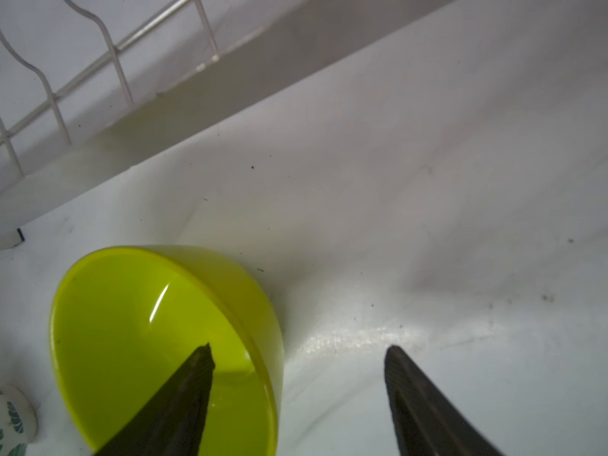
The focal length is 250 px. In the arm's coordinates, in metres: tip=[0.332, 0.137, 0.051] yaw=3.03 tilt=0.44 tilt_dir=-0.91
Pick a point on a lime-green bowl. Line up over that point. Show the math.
Lime-green bowl: pixel (121, 355)
Going straight down, the gripper lands at: (317, 307)
Gap right in the picture ≈ -0.104 m
Gap up in the picture ≈ -0.030 m
Picture right, in the arm's axes = (cos(yaw), sin(yaw)) = (cos(3.03), sin(3.03)) = (-0.994, 0.111)
Picture up, in the arm's axes = (-sin(yaw), cos(yaw)) = (-0.111, -0.994)
Move = gap right · picture right + gap up · picture up = -0.104 · (-0.994, 0.111) + (-0.030) · (-0.111, -0.994) = (0.107, 0.018) m
Target = tip + move = (0.332, 0.137) + (0.107, 0.018) = (0.439, 0.155) m
Distance to move = √(0.107² + 0.018²) = 0.109 m
Already lined up (within 0.02 m)? 0.109 ≥ 0.02, so no
